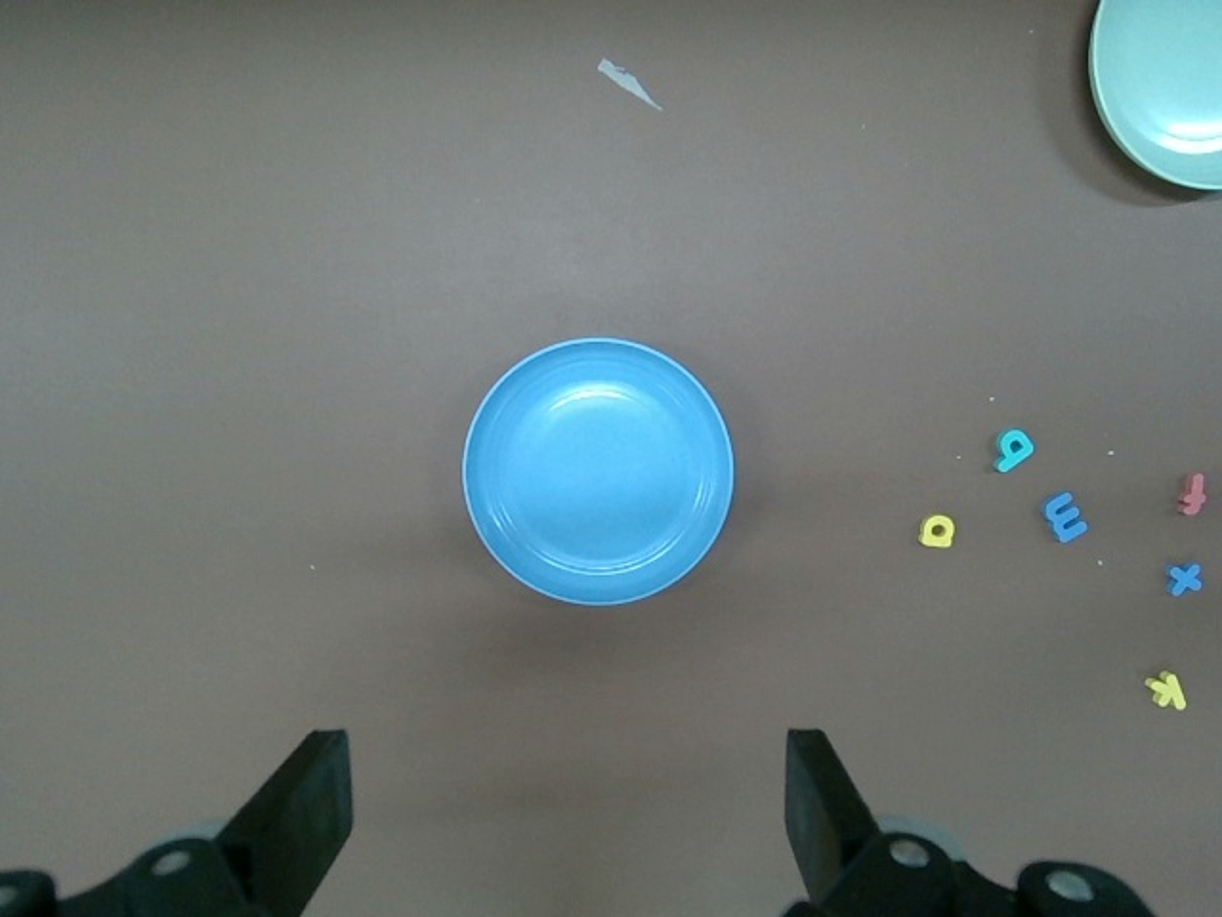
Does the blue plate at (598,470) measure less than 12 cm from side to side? nope
